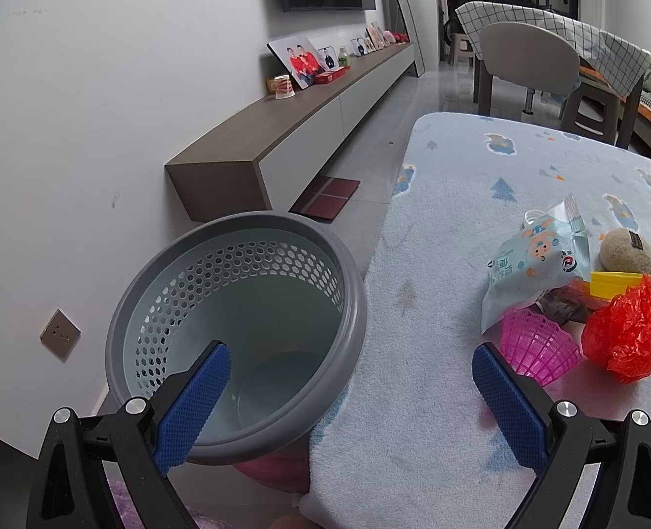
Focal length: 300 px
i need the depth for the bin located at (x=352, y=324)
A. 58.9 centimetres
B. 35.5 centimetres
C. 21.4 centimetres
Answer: C
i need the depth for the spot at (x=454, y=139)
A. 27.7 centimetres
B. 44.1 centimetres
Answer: B
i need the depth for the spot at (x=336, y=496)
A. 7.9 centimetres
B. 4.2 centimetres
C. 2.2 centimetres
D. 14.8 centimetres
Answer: D
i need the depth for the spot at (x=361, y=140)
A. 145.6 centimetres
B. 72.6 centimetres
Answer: A
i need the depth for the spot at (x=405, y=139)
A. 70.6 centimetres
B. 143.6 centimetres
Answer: B
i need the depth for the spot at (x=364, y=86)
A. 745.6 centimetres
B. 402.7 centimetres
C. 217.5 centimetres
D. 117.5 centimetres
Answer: D
